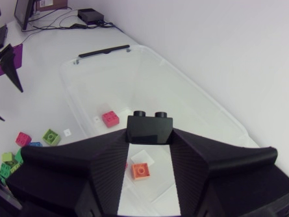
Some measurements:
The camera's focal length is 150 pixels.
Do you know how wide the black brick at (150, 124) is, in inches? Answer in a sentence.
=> The width of the black brick at (150, 124) is 0.8 in.
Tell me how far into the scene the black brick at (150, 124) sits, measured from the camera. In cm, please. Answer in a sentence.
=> The black brick at (150, 124) appears at a camera distance of 9.9 cm.
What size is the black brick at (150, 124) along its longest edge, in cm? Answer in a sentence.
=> The estimate for the length of the black brick at (150, 124) is 3.1 cm.
